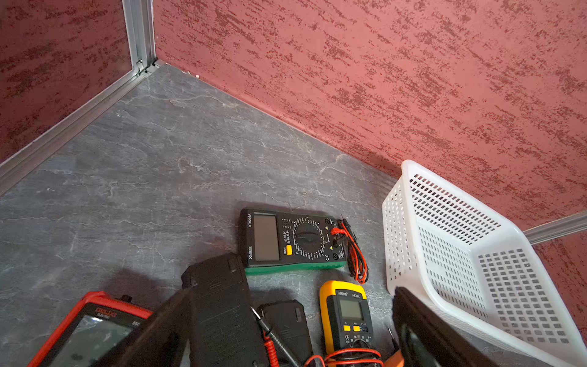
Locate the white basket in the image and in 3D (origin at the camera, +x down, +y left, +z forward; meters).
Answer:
(476, 254), at (0.166, -0.452, 0.505)

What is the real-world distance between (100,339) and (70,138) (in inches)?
9.88

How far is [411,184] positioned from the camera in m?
0.44

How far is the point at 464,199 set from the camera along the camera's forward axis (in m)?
0.45

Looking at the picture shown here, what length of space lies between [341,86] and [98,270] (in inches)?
18.62

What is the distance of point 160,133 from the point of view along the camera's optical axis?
337mm

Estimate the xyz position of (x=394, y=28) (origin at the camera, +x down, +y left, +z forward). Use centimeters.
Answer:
(-24.8, -17.7, 35.6)

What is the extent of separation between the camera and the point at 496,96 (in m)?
0.41

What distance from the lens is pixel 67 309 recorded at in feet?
0.65

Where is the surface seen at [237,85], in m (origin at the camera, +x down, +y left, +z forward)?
(-0.208, 0.125, 0.476)

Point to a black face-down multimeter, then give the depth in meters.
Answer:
(219, 302), 0.212 meters

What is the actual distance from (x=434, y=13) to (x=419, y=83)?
0.11 meters

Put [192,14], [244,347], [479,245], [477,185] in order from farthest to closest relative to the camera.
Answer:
[477,185] → [479,245] → [192,14] → [244,347]

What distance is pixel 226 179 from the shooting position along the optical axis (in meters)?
0.34

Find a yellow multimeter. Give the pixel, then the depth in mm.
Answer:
(346, 311), 274 mm

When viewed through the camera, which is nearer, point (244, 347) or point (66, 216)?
point (244, 347)

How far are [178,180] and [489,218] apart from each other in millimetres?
638

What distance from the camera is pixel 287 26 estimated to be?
0.38m

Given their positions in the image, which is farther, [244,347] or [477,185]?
[477,185]

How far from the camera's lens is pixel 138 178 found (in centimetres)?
28.6
